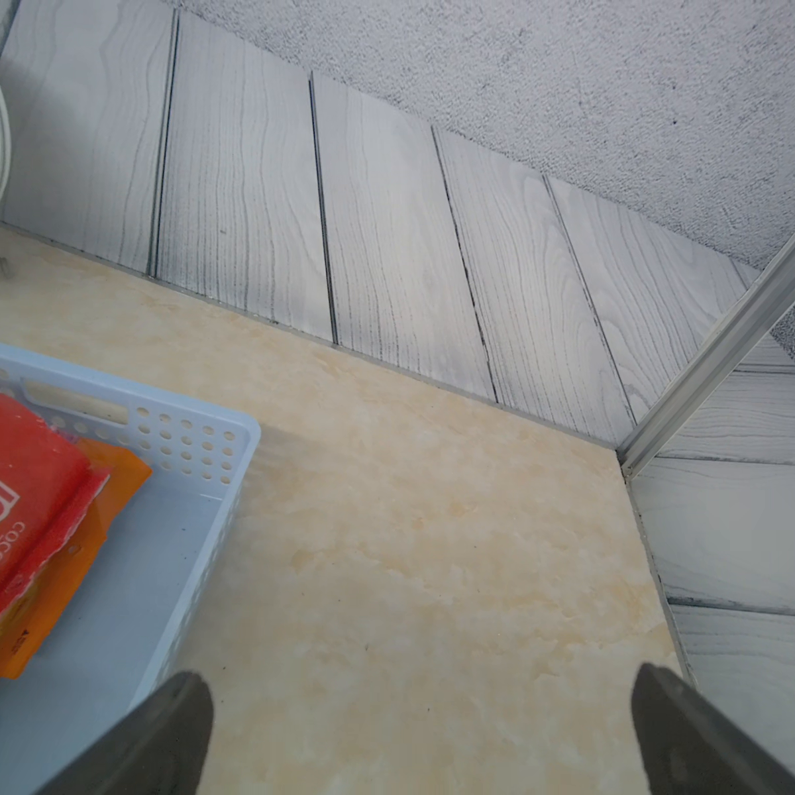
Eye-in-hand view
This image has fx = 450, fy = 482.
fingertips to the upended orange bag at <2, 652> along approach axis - 0.095 m
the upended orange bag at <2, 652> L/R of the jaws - left
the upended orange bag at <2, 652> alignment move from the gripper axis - 0.224 m left and 0.117 m down
